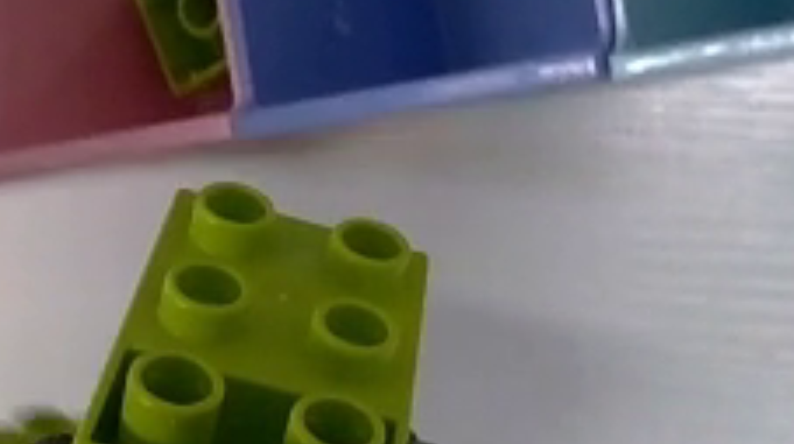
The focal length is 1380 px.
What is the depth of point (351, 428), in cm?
14.0
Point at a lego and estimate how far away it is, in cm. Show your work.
Location: (246, 421)
Opposite edges: (124, 332), (411, 411)
Span in pixels = √((411 - 124)² + (411 - 332)²) = 298 px
True span ≈ 3.1 cm
Distance = focal length · true span / span in pixels = 1380 · 3.1 / 298 = 14.4 cm
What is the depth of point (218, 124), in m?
0.256
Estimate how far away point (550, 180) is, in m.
0.299
